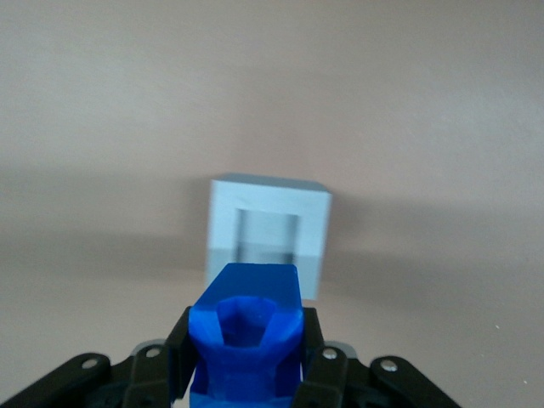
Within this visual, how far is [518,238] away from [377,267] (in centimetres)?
15.0

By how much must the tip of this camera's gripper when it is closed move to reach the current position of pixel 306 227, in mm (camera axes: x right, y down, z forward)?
(34, -35, 105)

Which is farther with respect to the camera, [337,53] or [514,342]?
[514,342]

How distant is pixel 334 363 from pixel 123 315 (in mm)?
324

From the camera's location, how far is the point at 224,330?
14.1cm

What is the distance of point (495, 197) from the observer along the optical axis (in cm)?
33.4

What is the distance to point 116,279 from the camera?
0.35 metres

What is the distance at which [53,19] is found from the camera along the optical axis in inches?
11.90

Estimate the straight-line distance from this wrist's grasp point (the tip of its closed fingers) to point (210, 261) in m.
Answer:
0.12

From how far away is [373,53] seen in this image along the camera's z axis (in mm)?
308

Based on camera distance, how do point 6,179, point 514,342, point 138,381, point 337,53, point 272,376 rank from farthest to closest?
1. point 514,342
2. point 6,179
3. point 337,53
4. point 272,376
5. point 138,381

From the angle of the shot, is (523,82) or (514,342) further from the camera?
(514,342)

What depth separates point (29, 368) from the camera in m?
0.37

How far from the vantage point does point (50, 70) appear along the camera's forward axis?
310 mm

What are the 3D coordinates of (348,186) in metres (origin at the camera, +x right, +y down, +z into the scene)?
(0.073, -0.018, 0.331)

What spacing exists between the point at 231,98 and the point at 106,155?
0.14 metres

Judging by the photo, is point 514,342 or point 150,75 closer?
point 150,75

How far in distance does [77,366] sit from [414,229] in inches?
12.48

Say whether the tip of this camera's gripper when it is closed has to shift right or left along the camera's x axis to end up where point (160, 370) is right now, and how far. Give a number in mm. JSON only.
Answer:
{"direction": "left", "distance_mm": 25}

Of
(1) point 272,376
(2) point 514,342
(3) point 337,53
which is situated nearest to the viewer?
(1) point 272,376

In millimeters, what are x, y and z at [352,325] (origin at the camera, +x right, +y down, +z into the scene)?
(84, 133, 359)

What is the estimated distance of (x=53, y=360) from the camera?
0.37 m

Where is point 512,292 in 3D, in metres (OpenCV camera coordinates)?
(0.258, 0.096, 0.352)

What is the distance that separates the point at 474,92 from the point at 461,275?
18.9 centimetres

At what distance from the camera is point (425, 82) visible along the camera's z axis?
31.3cm

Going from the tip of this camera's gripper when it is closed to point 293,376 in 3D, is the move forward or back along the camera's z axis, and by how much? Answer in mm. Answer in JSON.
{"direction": "back", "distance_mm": 25}

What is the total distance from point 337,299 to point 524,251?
204 mm
